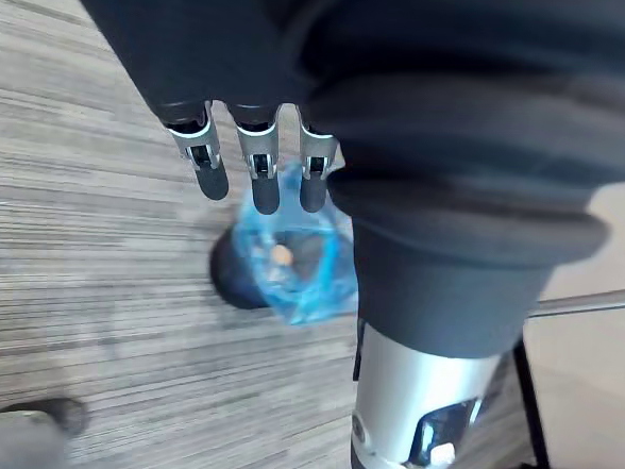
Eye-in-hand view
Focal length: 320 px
the point at <394, 331> depth estimate - 67 mm
the point at <485, 454> depth estimate - 1012 mm
range the point at <323, 94> to the point at <485, 454> - 1343 mm
further back: the point at <13, 210> or the point at <264, 112> - The point at <13, 210>
